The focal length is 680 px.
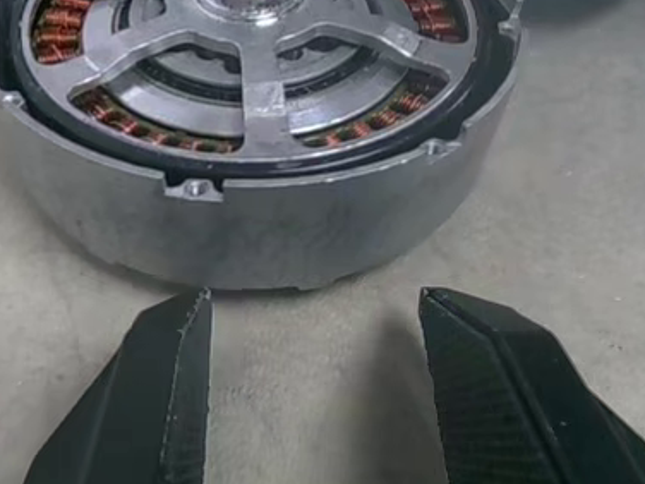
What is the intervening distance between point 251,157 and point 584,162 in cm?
6.5

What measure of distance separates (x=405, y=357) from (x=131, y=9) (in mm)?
75

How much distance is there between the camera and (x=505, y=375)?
0.082 meters

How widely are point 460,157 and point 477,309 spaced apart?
0.077 ft

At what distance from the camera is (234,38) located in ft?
0.341

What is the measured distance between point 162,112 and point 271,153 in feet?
0.060

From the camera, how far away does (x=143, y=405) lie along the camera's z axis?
79 mm

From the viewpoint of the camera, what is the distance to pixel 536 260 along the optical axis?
4.45 inches

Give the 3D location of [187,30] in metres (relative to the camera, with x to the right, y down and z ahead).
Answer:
(-0.021, -0.033, 0.103)

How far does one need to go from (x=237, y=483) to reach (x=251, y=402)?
12 millimetres

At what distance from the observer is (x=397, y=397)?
9.6 centimetres

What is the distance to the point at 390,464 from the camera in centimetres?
9.0

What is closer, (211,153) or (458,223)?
(211,153)

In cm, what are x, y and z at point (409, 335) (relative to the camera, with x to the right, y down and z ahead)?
(1.3, 1.4, 10.2)

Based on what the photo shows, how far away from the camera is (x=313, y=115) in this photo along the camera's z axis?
0.345ft

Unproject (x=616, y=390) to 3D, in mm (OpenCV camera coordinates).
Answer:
(41, 21, 99)

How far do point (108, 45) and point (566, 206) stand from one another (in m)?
0.080

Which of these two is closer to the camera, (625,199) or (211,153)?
(211,153)

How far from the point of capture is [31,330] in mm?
98

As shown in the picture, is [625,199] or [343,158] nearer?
[343,158]

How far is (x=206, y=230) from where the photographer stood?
9.0 cm
